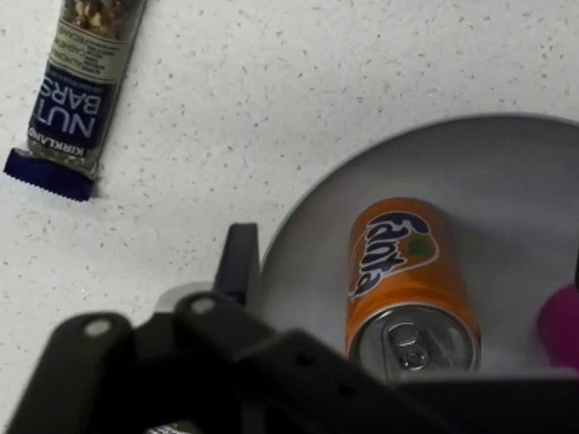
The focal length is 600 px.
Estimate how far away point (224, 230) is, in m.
0.347
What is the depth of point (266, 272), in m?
0.355
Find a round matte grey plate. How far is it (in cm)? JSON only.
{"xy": [517, 172], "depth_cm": 32.1}
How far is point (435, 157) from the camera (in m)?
0.321
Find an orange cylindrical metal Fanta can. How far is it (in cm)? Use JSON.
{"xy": [412, 329], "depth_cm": 24.5}
